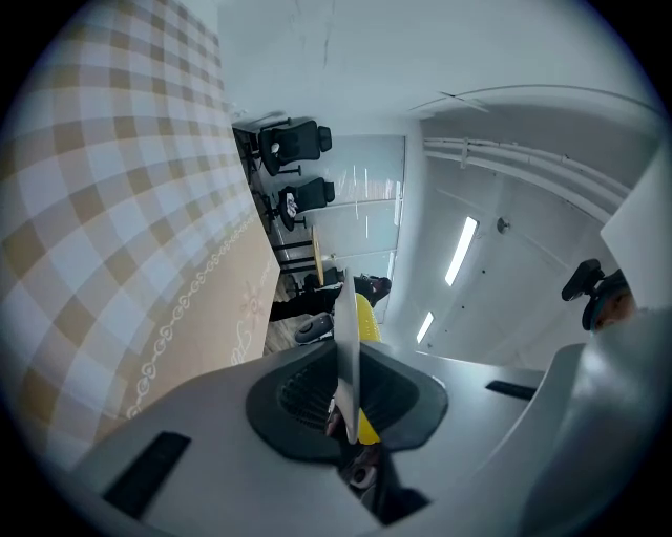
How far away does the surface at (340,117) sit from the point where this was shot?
1713 mm
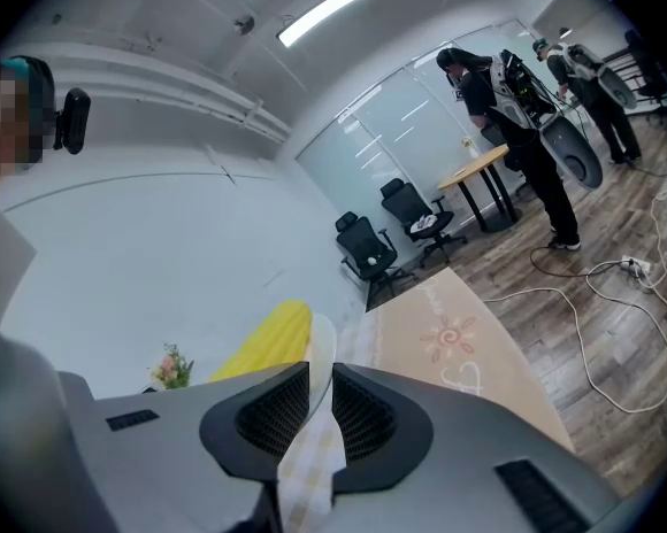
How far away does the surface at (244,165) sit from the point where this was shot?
1777 mm
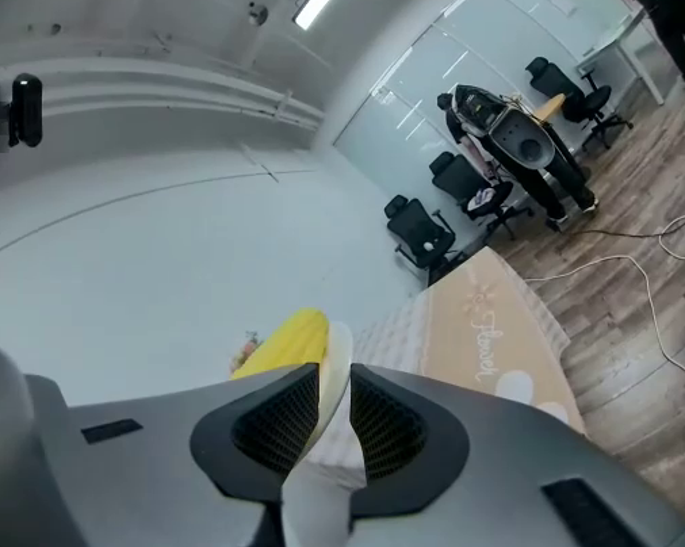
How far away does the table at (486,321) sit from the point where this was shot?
381 mm
